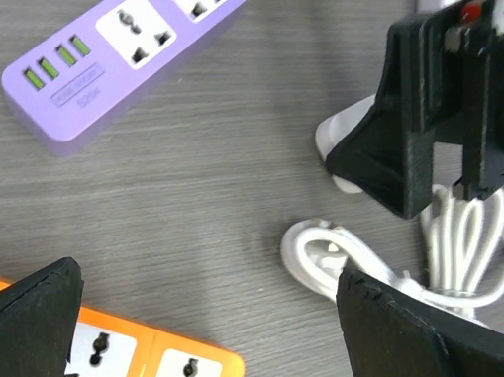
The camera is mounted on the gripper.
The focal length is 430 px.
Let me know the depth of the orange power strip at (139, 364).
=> Roughly 22.0 cm from the viewpoint.
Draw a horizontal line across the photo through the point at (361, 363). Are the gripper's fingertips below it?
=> No.
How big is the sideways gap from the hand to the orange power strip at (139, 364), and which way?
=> For the orange power strip at (139, 364): 3.7 cm to the left.
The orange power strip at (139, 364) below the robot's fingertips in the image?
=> Yes.
